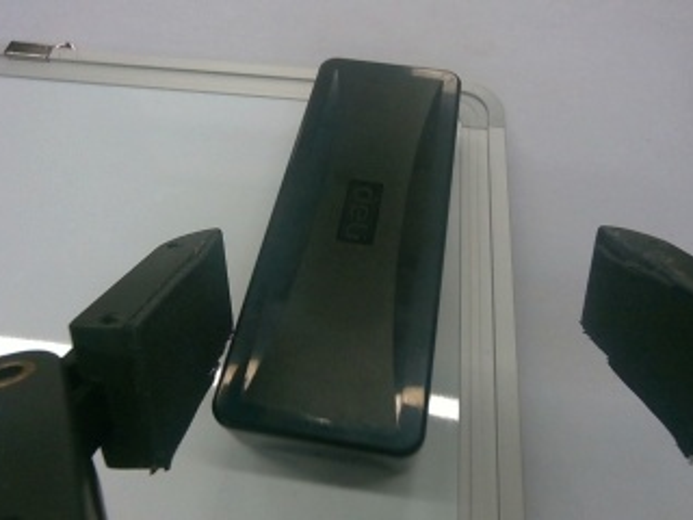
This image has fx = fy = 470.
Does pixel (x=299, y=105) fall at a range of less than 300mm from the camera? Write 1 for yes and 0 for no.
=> 1
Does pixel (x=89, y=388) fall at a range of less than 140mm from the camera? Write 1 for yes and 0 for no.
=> 1
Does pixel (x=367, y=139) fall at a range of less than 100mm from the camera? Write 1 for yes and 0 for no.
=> 0
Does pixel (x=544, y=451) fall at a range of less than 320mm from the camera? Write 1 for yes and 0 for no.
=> 1
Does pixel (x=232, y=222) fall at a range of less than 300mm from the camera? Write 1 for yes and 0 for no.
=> 1
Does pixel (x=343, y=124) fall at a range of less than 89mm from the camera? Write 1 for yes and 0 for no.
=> 0
